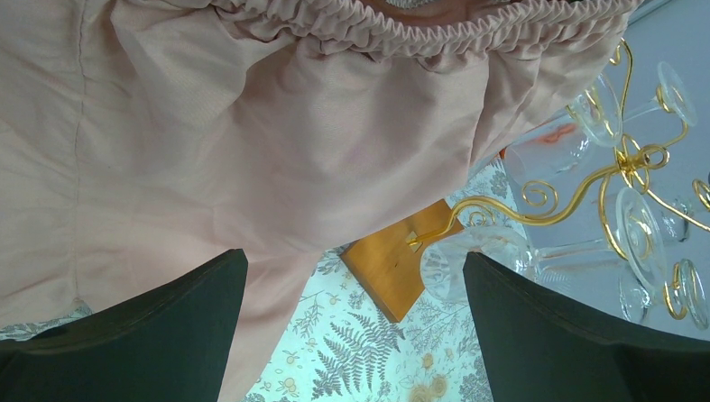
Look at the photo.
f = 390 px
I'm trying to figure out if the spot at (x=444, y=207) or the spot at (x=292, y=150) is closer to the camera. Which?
the spot at (x=292, y=150)
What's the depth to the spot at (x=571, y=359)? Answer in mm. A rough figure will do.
74 millimeters
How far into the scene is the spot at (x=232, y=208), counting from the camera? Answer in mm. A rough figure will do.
300 millimeters
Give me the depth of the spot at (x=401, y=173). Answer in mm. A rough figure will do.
218 millimeters
